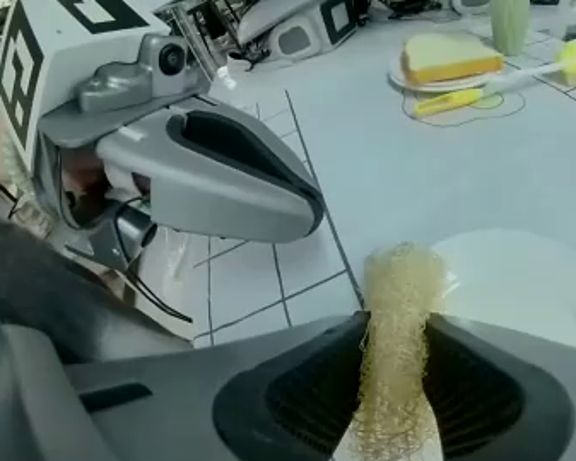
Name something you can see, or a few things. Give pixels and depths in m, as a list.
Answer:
- plate [539,282]: 0.102 m

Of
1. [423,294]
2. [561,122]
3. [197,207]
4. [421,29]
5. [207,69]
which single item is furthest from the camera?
[207,69]

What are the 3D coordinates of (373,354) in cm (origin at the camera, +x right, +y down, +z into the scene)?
(3.0, 5.0, 9.6)

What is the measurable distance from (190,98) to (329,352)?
160mm

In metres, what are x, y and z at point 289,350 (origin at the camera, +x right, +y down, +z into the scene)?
(-0.001, 0.035, 0.077)

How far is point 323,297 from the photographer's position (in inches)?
7.07

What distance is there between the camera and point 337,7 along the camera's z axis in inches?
26.92

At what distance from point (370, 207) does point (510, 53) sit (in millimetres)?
322

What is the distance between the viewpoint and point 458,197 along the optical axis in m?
0.163

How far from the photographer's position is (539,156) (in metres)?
0.138

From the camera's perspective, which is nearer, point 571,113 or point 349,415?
point 349,415

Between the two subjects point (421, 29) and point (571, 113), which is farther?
point (421, 29)

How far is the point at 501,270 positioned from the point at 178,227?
17.4 cm

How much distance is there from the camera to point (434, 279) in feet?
0.314

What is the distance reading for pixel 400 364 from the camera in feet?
0.287

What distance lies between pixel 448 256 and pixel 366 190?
0.312ft

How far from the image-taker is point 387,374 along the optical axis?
0.294 ft

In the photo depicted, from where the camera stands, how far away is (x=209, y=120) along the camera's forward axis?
14.7cm
